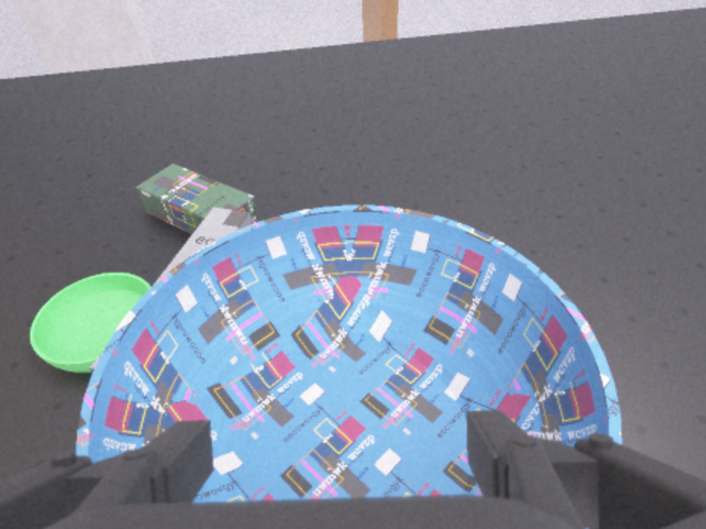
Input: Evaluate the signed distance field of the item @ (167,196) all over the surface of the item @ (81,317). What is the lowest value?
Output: 57 millimeters
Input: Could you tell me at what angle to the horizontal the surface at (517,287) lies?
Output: 77 degrees
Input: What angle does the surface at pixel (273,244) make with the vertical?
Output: 13 degrees
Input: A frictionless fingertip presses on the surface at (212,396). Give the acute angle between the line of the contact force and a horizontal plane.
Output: 44 degrees
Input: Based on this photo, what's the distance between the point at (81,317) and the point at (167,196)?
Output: 103 millimeters
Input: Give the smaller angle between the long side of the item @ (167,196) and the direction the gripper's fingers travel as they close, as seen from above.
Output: 34 degrees
